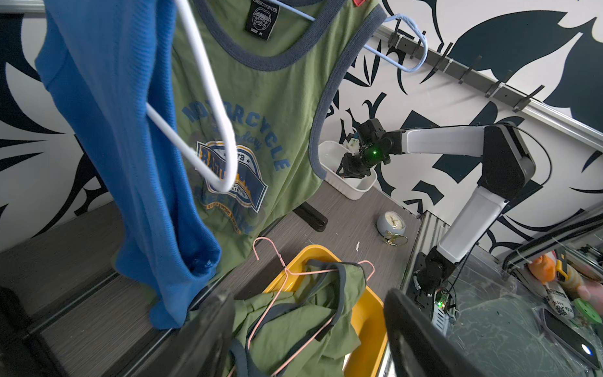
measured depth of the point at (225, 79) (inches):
12.9
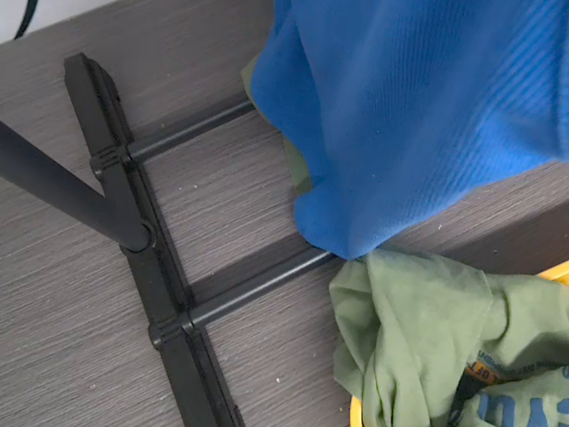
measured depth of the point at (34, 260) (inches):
17.8
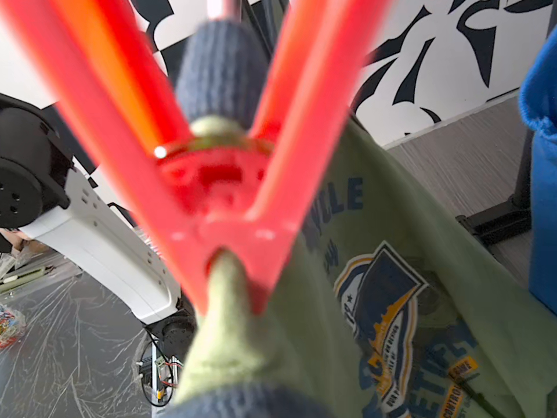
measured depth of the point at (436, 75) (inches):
29.4
